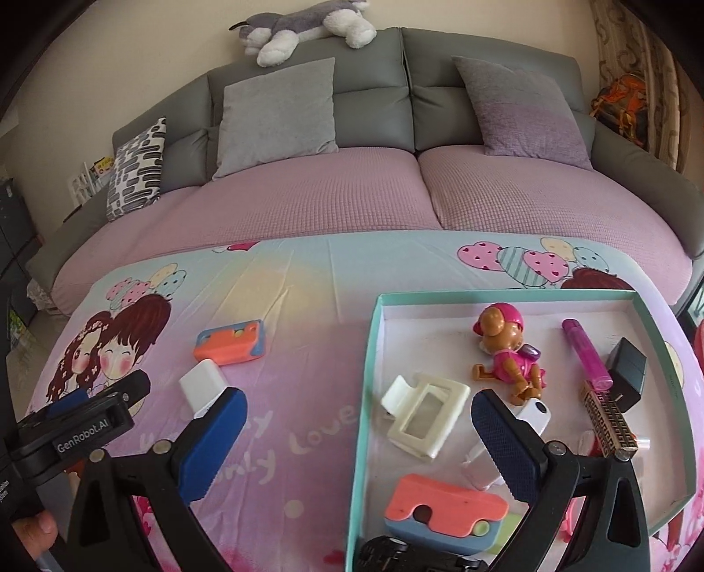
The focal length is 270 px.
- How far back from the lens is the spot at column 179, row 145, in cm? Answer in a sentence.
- In this image, the depth of the spot at column 179, row 145 is roughly 78.4 cm.
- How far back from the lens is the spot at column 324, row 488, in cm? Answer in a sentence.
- In this image, the depth of the spot at column 324, row 488 is roughly 15.2 cm.
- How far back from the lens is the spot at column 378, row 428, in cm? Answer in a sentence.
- In this image, the depth of the spot at column 378, row 428 is roughly 17.5 cm.
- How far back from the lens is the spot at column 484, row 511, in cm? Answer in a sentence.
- In this image, the depth of the spot at column 484, row 511 is roughly 10.9 cm.
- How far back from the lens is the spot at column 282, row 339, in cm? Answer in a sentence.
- In this image, the depth of the spot at column 282, row 339 is roughly 24.3 cm.
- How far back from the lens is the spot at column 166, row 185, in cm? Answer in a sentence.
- In this image, the depth of the spot at column 166, row 185 is roughly 83.2 cm.
